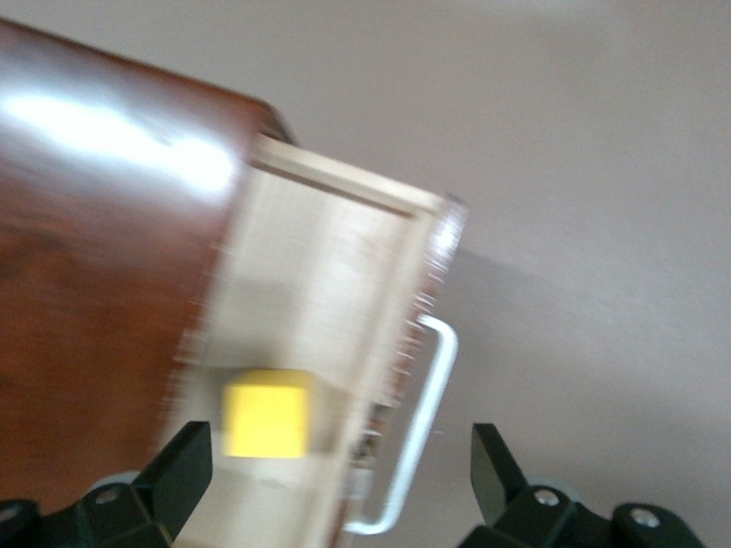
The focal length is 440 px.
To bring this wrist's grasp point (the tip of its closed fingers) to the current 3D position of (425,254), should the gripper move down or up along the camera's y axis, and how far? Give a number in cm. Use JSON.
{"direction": "up", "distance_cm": 7.8}

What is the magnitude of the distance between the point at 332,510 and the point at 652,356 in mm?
367

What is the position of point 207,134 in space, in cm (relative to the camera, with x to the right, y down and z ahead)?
(-9.3, -8.3, 25.4)

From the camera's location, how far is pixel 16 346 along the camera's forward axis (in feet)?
0.840

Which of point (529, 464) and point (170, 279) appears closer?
point (170, 279)

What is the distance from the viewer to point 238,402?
292 mm

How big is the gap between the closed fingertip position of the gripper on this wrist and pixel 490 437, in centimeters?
5.7

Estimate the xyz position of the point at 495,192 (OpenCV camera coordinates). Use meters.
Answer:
(0.132, -0.091, 0.463)

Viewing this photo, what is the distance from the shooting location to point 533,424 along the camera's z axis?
18.30 inches

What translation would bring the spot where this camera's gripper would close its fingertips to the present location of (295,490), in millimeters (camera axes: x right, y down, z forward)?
(-44, 95, 162)

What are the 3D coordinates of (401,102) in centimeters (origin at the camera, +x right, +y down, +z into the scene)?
(3.4, -18.5, 46.3)

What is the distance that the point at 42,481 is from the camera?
0.844ft

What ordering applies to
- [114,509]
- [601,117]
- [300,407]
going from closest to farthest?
[114,509] → [300,407] → [601,117]

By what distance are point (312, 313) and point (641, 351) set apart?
360 millimetres

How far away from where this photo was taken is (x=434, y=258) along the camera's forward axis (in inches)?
11.01

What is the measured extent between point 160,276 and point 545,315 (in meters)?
0.372

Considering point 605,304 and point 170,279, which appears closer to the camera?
point 170,279

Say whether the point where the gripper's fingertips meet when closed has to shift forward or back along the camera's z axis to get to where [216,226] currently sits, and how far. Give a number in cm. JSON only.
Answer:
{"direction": "forward", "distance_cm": 9.0}

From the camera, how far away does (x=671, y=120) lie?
45.9 centimetres

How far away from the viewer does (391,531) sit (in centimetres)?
46.9

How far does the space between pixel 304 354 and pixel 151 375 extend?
0.344 feet

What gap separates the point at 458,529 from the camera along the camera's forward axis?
468mm

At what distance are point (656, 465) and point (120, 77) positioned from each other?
58.5 centimetres

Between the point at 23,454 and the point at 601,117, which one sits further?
the point at 601,117

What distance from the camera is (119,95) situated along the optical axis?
0.254 m

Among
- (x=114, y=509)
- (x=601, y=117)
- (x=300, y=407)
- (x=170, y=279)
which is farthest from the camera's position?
(x=601, y=117)

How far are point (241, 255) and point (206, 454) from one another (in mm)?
193
